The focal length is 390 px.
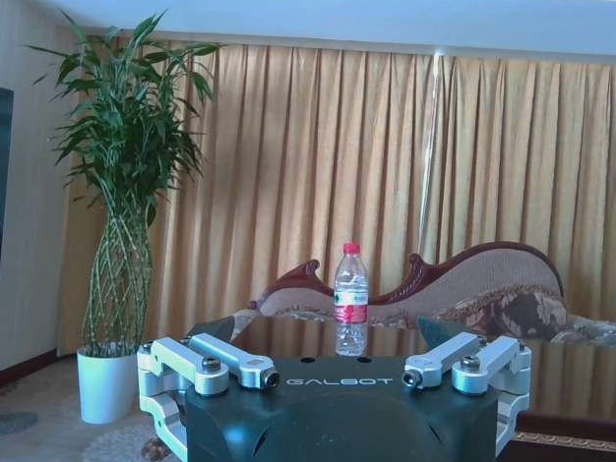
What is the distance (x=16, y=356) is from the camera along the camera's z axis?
2390 millimetres

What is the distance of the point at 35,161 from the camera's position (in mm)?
2424

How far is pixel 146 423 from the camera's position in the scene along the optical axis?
1919 millimetres

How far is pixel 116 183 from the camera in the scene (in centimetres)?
200.3

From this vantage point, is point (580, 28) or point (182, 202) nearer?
point (580, 28)

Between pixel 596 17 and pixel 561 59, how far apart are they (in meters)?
0.693

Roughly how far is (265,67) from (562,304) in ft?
7.640

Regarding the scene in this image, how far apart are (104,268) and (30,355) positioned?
3.623 feet

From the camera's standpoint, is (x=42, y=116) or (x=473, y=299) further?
(x=42, y=116)

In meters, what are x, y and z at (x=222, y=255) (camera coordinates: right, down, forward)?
(-0.602, 0.170, 2.739)

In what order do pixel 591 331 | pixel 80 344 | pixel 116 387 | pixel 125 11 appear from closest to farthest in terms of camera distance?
pixel 591 331, pixel 116 387, pixel 125 11, pixel 80 344

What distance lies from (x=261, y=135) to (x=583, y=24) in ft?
6.431

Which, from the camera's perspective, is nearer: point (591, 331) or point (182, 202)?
point (591, 331)

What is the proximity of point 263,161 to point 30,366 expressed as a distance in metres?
2.041

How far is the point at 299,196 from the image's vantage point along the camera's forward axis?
2706 millimetres

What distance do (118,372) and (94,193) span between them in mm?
1326

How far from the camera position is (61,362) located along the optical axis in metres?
2.698

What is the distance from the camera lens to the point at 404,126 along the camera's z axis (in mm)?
2671

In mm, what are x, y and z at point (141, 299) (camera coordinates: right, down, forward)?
(-903, 370, 2085)

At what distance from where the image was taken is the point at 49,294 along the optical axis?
2.626m

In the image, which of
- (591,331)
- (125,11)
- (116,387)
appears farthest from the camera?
(125,11)

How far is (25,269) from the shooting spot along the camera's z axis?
2402mm

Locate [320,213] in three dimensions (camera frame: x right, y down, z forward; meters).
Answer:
(0.085, -0.120, 2.691)
